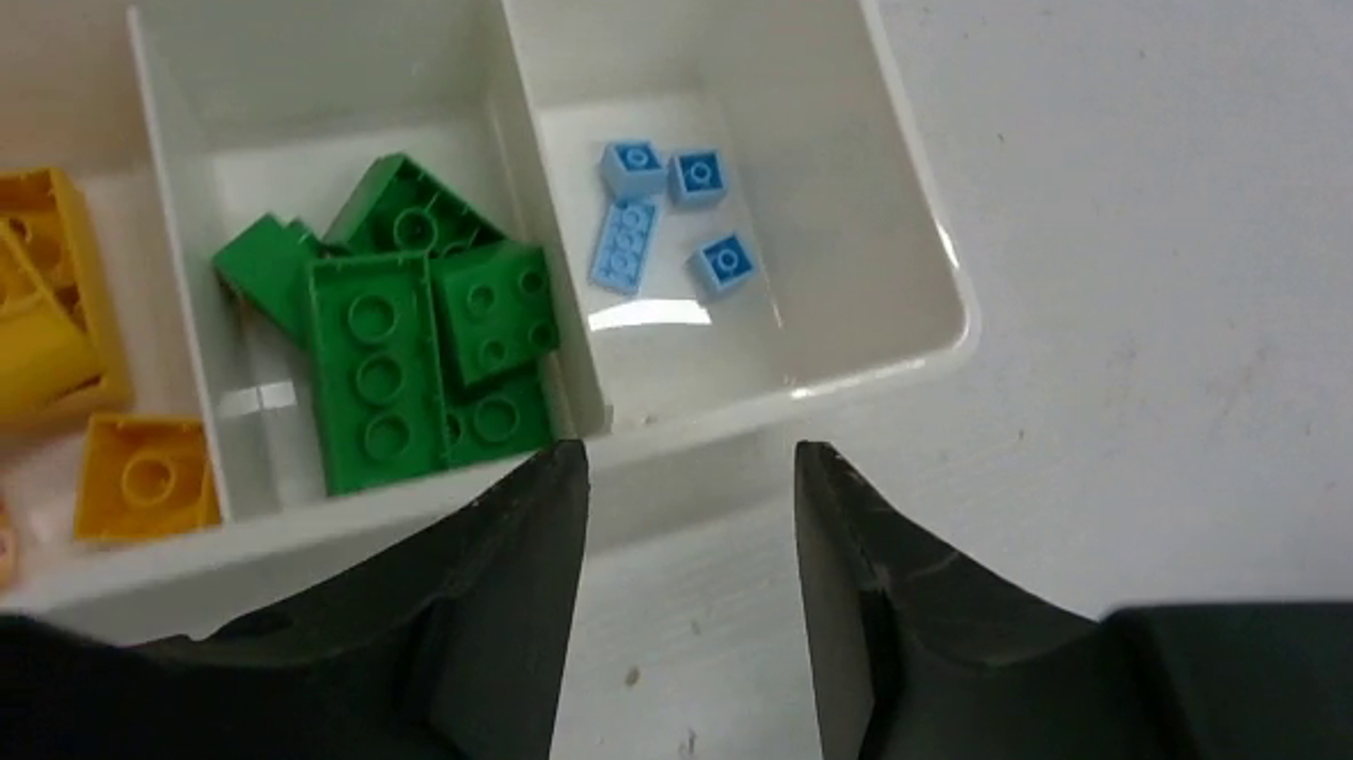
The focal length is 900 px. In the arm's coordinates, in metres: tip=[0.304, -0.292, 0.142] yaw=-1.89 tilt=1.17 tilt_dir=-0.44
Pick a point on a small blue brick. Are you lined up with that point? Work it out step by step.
Small blue brick: at (623, 248)
Where the gripper would land, going straight down: (604, 529)
Gap right in the image ~ 0.002 m
Gap up in the image ~ 0.088 m
Image right, in the arm's axes = (cos(yaw), sin(yaw)) = (cos(-1.89), sin(-1.89)) = (-0.314, -0.949)
Image up, in the arm's axes = (-sin(yaw), cos(yaw)) = (0.949, -0.314)
Move = gap right * image right + gap up * image up = 0.002 * (-0.314, -0.949) + 0.088 * (0.949, -0.314) = (0.083, -0.030) m
Target = tip + move = (0.304, -0.292) + (0.083, -0.030) = (0.387, -0.322) m
Length of the move = sqrt(0.083**2 + (-0.030)**2) = 0.088 m
Lined up (within 0.02 m)? 0.088 >= 0.02, so no
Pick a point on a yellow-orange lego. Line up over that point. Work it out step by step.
Yellow-orange lego: at (145, 488)
Where the gripper would land, going straight down: (604, 529)
Gap right in the image ~ -0.119 m
Gap up in the image ~ 0.006 m
Image right, in the arm's axes = (cos(yaw), sin(yaw)) = (cos(-1.89), sin(-1.89)) = (-0.314, -0.949)
Image up, in the arm's axes = (-sin(yaw), cos(yaw)) = (0.949, -0.314)
Move = gap right * image right + gap up * image up = -0.119 * (-0.314, -0.949) + 0.006 * (0.949, -0.314) = (0.043, 0.111) m
Target = tip + move = (0.304, -0.292) + (0.043, 0.111) = (0.347, -0.181) m
Length of the move = sqrt(0.043**2 + 0.111**2) = 0.119 m
Lined up already (within 0.02 m)? 0.119 >= 0.02, so no
